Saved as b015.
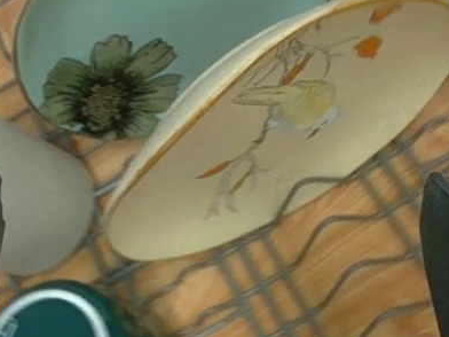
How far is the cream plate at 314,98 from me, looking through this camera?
38.2 centimeters.
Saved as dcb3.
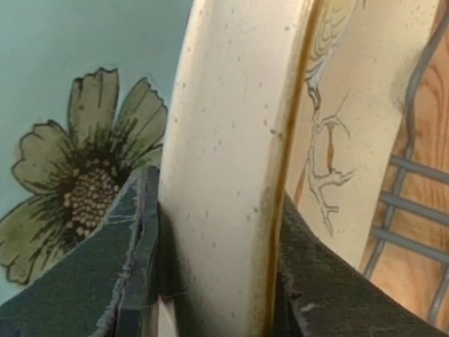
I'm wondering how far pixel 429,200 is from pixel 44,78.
15.7 centimeters.
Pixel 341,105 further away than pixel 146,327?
Yes.
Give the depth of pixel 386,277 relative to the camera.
31.4 centimeters.
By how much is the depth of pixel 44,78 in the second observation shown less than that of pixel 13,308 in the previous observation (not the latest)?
12.8 centimeters.
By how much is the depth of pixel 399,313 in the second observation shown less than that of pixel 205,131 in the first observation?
26.1 centimeters.
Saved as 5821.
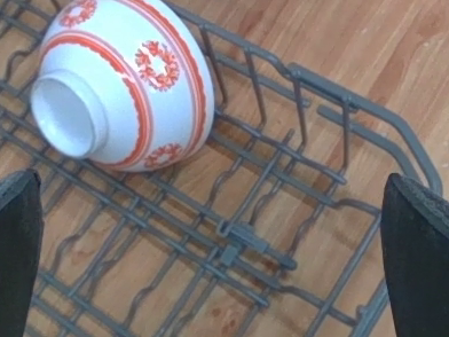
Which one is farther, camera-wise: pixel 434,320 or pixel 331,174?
Pixel 331,174.
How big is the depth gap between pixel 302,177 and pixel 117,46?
7.4 centimeters.
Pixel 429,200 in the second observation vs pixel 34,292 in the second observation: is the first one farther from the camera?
Yes.
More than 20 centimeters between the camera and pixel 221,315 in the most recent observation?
Yes.
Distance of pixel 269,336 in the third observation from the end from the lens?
43.4 centimeters.
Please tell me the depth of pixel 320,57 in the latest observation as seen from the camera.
48.3 centimeters.
